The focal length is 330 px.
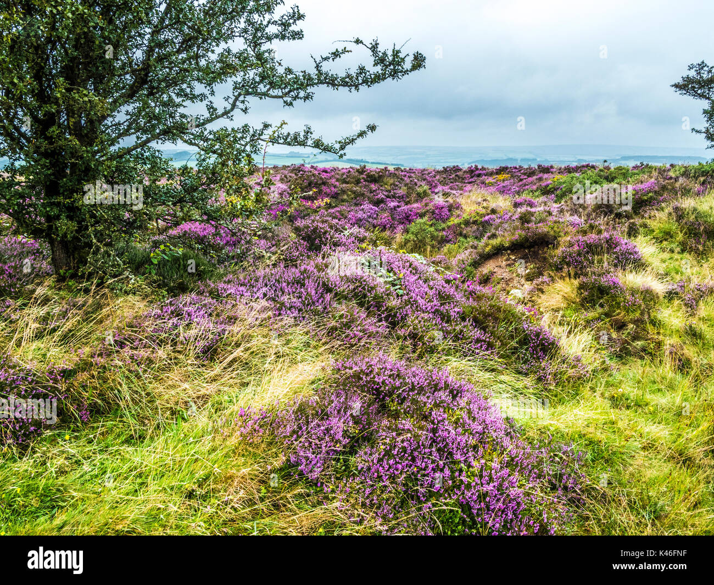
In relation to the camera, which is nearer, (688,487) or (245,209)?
(688,487)

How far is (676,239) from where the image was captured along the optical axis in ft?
24.5

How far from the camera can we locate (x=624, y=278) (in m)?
6.04

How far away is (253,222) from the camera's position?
17.7 feet

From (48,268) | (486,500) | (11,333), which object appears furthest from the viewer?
(48,268)

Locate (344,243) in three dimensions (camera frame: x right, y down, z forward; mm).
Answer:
(-286, -1095, 7297)

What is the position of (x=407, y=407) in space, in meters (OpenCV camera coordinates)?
(0.45, 1.02, 2.92)

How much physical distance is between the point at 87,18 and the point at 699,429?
7295 mm

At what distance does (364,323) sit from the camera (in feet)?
14.1

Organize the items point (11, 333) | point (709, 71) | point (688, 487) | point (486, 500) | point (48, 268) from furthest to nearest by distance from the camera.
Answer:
point (709, 71) > point (48, 268) > point (11, 333) > point (688, 487) > point (486, 500)

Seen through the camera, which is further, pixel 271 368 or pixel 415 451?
pixel 271 368

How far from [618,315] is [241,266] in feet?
20.7

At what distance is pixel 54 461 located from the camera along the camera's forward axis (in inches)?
91.6

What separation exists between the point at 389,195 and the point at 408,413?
13.9m

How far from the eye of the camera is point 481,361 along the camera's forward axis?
13.9ft

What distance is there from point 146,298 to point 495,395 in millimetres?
4318

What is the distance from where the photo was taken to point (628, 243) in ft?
22.9

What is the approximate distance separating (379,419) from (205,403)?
1.62 m

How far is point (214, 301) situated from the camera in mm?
4121

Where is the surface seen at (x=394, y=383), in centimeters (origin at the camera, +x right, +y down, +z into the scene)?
(36, 87, 315)

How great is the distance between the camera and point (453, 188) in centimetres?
1812

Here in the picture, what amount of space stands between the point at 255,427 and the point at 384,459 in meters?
1.02

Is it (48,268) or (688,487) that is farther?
(48,268)
